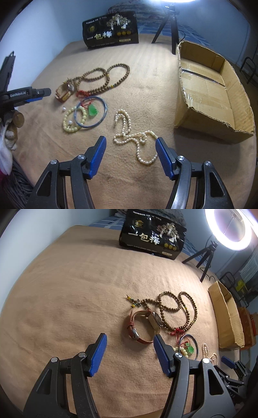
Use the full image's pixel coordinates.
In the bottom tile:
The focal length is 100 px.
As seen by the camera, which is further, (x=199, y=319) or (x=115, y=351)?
(x=199, y=319)

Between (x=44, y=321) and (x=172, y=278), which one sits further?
(x=172, y=278)

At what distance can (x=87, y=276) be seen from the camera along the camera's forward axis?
0.199 m

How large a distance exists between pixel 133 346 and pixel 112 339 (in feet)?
0.121

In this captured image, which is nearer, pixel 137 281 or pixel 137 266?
pixel 137 281

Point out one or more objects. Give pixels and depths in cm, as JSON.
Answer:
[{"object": "red-strapped watch", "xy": [144, 327], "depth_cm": 17.8}]

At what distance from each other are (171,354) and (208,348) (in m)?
0.219

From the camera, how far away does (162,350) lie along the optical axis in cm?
8.0

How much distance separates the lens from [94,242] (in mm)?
278

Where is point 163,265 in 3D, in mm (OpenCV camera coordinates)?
(115, -154, 299)

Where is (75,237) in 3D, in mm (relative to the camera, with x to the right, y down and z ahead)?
(-218, -298, 277)

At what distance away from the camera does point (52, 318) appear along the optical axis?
0.461 feet

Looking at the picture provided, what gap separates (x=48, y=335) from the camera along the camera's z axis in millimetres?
126

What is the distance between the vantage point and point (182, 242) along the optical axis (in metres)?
0.280

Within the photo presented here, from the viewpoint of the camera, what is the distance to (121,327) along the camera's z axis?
168mm

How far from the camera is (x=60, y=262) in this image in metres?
0.202

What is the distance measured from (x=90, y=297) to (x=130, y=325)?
0.094 meters

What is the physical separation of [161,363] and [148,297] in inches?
6.23
